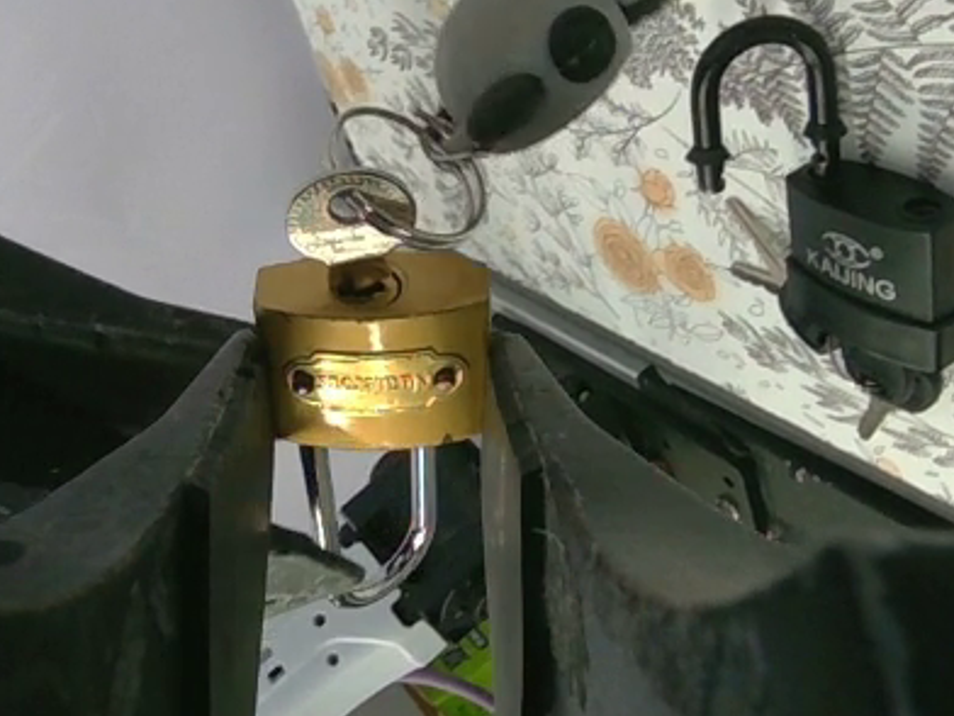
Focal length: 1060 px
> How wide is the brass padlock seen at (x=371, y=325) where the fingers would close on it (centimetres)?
Around 2.8 centimetres.
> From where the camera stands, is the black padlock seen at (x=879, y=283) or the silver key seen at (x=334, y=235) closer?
The silver key.
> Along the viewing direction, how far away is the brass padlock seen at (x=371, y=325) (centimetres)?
Around 12.9 centimetres.
